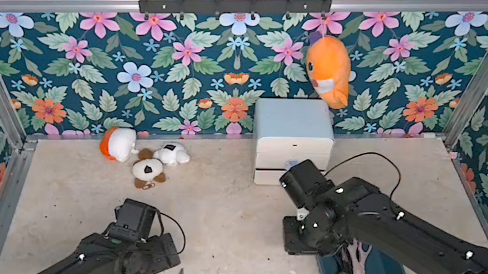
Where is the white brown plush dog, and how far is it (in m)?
(147, 170), 1.113 m
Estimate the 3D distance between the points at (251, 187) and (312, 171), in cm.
39.7
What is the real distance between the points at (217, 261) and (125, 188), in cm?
31.0
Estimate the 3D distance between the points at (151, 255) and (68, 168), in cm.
46.2
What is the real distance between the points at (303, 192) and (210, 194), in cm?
41.9
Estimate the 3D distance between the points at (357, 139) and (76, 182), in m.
0.76
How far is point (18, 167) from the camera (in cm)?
120.0
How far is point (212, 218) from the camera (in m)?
1.07
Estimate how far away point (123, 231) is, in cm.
74.4
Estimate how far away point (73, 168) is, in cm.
117.6
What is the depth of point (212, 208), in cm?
109.3
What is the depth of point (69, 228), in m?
1.06
